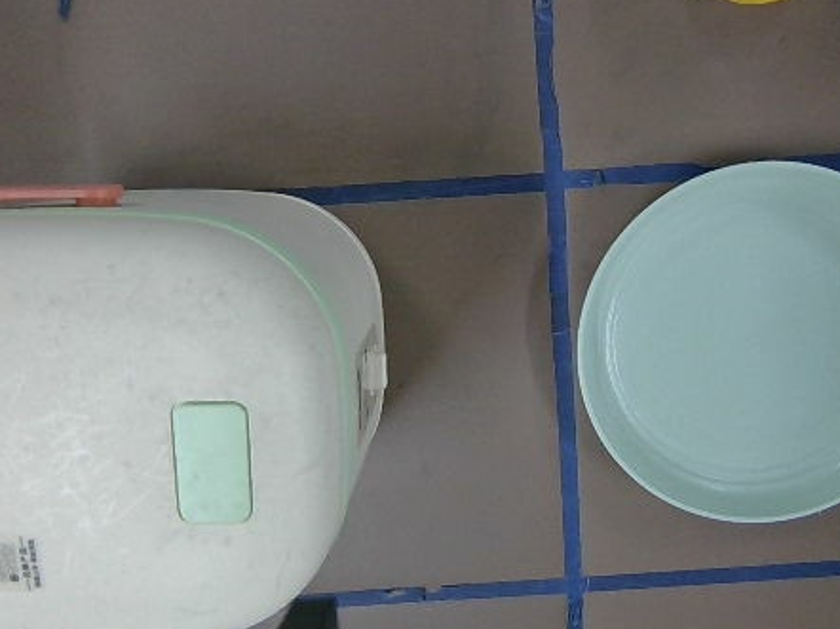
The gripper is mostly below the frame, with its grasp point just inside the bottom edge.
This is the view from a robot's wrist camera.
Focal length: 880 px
sideways alignment to the pale green button near 210,426 = left: 13 centimeters
the pale green button near 210,426 depth along approach from fingertips = 15 centimeters
